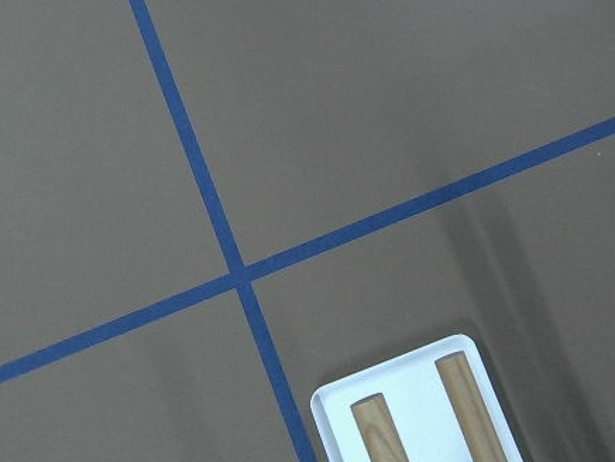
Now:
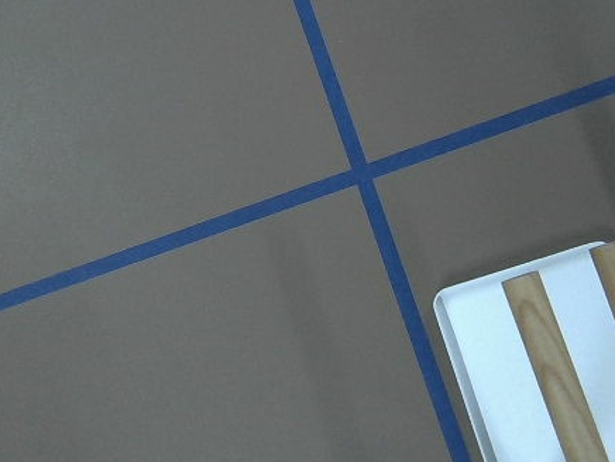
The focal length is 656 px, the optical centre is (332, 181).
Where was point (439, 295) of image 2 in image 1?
[316, 394]
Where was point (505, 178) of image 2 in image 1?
[374, 276]
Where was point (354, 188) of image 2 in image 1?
[233, 292]
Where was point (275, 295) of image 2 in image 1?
[157, 403]
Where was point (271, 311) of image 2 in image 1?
[153, 419]
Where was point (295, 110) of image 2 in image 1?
[173, 217]
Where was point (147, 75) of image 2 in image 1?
[23, 185]
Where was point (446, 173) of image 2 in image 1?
[319, 273]
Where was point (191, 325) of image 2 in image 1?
[71, 439]
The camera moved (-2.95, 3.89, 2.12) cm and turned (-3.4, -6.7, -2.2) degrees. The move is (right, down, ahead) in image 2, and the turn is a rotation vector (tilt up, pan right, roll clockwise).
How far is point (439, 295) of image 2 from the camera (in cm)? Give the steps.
Same point in image 1: (316, 394)
Lens distortion: small
Without the rotation = (316, 394) rotated by (3.4, 6.7, 2.2) degrees = (385, 353)
Parallax in y = 353 - 295 = 58 px
Pixels from centre = 353 - 181 = 172 px
Depth = (focal length · move down - pixels from centre · move ahead) / parallax = (656 · 3.89 - 172 · 2.12) / 58 = (2551.84 - 364.64) / 58 = 2187.2 / 58 = 37.7 cm
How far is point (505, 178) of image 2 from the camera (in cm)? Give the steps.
Same point in image 1: (374, 276)
Lens distortion: small
Without the rotation = (374, 276) rotated by (3.4, 6.7, 2.2) degrees = (448, 241)
Parallax in y = 241 - 178 = 63 px
Pixels from centre = 241 - 181 = 60 px
Depth = (focal length · move down - pixels from centre · move ahead) / parallax = (656 · 3.89 - 60 · 2.12) / 63 = (2551.84 - 127.2) / 63 = 2424.64 / 63 = 38.5 cm
